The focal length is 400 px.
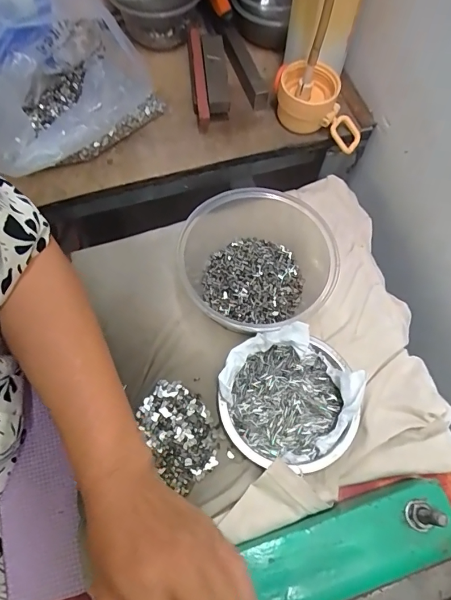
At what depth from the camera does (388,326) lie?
418 millimetres

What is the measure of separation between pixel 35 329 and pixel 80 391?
0.185 feet

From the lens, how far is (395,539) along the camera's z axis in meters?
0.291

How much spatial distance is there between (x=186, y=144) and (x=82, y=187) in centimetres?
12.6

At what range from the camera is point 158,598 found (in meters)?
0.203

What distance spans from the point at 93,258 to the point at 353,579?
1.194 feet

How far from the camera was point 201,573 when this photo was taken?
0.709ft

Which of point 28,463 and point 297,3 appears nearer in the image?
point 28,463

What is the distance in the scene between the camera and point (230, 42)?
48.0 centimetres

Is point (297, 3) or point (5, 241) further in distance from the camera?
point (297, 3)

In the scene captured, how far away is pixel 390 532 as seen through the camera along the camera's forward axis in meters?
0.293

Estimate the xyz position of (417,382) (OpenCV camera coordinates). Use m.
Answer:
(0.183, 0.079, 0.379)

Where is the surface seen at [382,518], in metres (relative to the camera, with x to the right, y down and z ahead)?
(0.117, 0.163, 0.296)

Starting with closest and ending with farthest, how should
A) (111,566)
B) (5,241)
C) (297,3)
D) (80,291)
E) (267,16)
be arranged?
(111,566) < (5,241) < (80,291) < (297,3) < (267,16)

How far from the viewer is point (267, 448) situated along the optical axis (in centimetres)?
35.2

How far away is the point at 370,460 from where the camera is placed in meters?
0.345

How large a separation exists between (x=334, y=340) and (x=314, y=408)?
7.3 cm

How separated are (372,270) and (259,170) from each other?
187 mm

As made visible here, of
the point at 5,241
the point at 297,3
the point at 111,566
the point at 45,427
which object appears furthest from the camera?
the point at 297,3

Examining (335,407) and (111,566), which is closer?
(111,566)

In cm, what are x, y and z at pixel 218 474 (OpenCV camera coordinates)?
(-0.6, 15.1, 34.3)

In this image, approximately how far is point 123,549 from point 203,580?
4.8 cm

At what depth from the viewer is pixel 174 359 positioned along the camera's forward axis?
38.4 centimetres
